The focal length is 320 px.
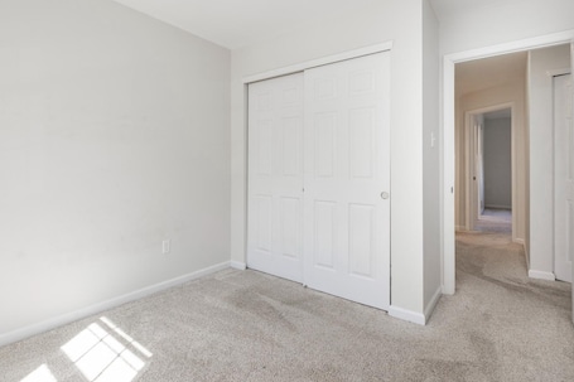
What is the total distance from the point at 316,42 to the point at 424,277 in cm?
227

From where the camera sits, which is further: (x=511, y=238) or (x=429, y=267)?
(x=511, y=238)

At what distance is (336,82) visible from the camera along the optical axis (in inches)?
116

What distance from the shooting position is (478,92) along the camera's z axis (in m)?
6.19

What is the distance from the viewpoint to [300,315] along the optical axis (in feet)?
8.74

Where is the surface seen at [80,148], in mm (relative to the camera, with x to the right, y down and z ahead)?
(-1645, -339, 2262)

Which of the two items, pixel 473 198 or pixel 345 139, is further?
pixel 473 198

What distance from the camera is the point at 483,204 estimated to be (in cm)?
1011

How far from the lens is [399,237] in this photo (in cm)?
274

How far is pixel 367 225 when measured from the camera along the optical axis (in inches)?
114

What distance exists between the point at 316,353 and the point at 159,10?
9.95ft

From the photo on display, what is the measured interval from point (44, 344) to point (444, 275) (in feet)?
11.0

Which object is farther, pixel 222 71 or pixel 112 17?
pixel 222 71

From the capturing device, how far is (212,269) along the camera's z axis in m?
3.54

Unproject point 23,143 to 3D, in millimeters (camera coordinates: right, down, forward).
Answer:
(-1847, -333, 1937)

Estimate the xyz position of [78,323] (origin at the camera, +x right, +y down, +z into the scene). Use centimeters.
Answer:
(-161, 102, 229)

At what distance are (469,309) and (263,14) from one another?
3.14 metres

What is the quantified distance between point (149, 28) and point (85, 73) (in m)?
0.81

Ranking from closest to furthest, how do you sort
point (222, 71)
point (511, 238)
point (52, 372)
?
1. point (52, 372)
2. point (222, 71)
3. point (511, 238)

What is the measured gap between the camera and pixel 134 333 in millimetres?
2220

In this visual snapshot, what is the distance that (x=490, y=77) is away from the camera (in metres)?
5.24

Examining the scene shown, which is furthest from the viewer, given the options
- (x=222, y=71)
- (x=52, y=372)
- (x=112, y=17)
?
(x=222, y=71)

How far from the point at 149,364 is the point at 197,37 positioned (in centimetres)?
302
